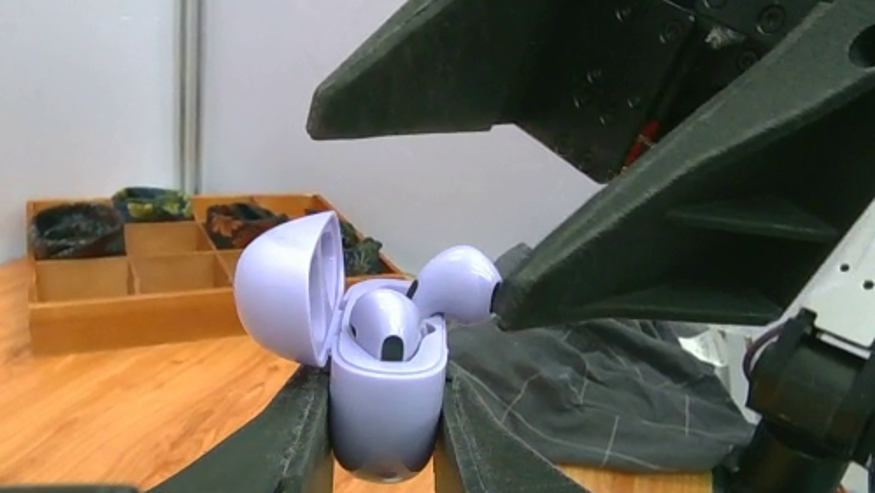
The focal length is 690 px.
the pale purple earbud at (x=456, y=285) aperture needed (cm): 1.5
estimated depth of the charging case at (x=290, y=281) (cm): 11.4
